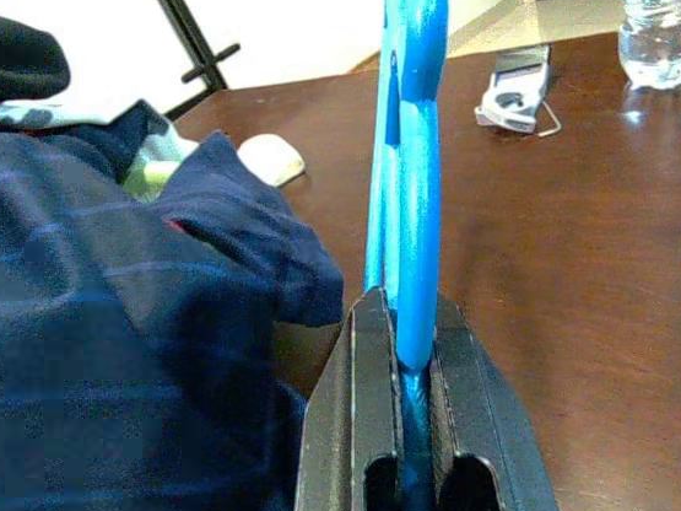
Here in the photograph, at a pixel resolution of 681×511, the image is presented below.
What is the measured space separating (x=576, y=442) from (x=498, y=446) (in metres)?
0.162

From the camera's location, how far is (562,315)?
0.248m

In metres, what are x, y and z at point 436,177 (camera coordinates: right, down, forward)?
(0.014, -0.011, 0.070)

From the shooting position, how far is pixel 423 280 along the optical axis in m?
0.072

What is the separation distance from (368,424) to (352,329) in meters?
0.019

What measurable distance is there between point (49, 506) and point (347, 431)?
8.4 centimetres

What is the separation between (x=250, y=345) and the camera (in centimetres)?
16.7

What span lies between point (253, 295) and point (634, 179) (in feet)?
0.854

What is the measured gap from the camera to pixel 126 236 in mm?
152

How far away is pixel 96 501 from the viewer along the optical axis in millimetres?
119

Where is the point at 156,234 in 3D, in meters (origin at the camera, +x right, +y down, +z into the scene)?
(-0.057, -0.007, 0.157)

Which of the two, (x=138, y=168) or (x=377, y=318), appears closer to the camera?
(x=377, y=318)

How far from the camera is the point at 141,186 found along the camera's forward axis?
349 millimetres

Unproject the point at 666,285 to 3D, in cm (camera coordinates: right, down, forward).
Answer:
(16.1, 1.5, 23.8)

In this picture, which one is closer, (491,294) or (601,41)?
(491,294)

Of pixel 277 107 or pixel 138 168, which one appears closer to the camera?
pixel 138 168

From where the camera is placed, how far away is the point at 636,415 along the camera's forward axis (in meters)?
0.200

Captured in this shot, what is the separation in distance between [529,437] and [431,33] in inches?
2.25

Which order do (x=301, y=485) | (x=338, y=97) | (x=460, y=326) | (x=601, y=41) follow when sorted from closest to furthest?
1. (x=301, y=485)
2. (x=460, y=326)
3. (x=601, y=41)
4. (x=338, y=97)

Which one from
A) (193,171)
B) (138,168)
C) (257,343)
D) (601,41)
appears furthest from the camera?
(601,41)

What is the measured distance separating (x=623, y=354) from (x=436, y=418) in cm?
18.7

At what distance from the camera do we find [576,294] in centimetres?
25.5

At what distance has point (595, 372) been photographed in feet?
0.720
